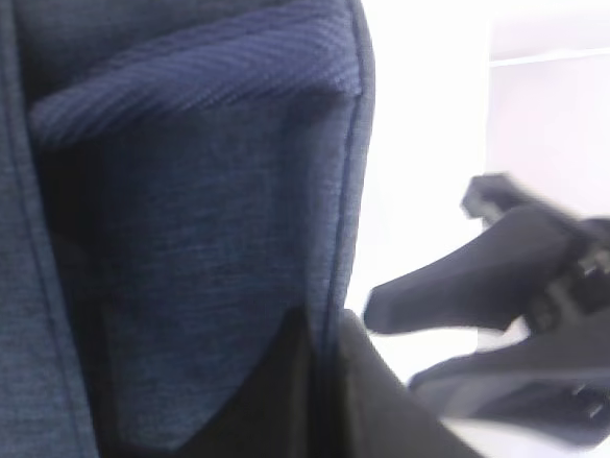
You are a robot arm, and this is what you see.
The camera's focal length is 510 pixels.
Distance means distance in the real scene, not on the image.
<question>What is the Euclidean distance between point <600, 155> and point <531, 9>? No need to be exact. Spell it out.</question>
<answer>thirteen inches</answer>
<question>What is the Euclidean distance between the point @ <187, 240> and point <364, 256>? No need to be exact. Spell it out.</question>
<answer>fifteen inches</answer>
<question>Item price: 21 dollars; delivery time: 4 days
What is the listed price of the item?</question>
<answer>21 dollars</answer>
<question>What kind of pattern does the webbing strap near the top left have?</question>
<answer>Diagonal ribbed weave</answer>
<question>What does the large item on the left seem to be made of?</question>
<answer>It seems to be made of woven fabric.</answer>
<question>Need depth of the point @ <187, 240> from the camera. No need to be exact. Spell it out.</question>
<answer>five inches</answer>
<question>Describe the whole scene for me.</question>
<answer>A close-up view shows a dark blue item with stitched edges and a strap filling the left side. Blurry dark gripper parts appear at the bottom and on the right. The background is very bright and mostly white, with a faint pinkish area at the upper right.</answer>
